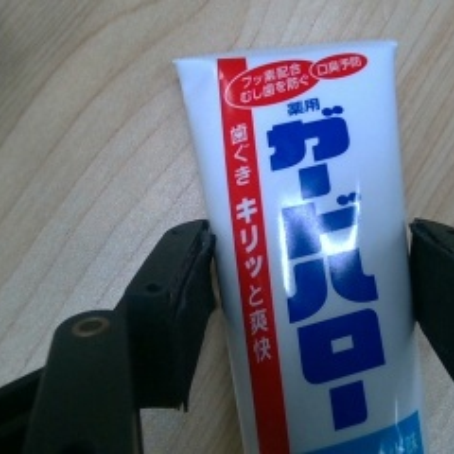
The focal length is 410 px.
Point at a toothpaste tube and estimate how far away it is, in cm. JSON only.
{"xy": [292, 110], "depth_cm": 9.7}
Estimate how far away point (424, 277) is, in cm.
8.7
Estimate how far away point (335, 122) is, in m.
0.10
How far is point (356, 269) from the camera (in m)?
0.08
